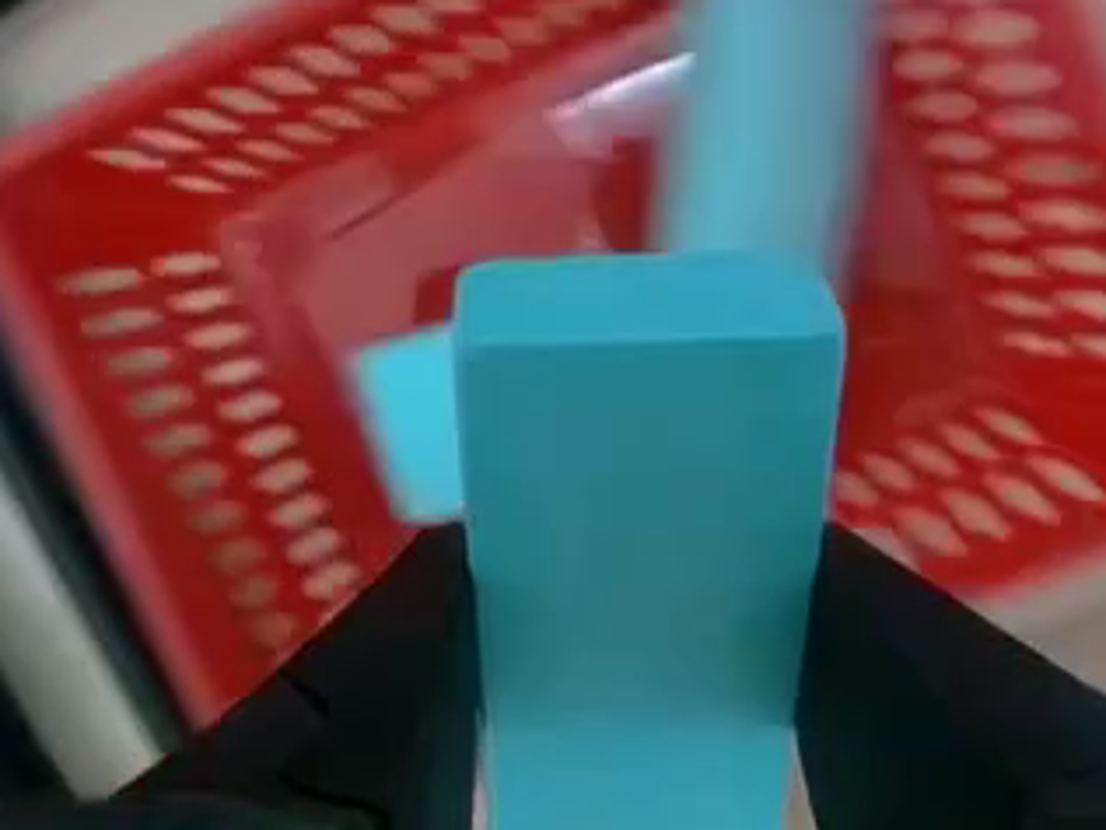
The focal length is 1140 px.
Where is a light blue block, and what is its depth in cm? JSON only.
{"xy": [645, 362], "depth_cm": 8.3}
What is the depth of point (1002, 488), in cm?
17.2
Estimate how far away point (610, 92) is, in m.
0.20
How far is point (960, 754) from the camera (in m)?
0.07
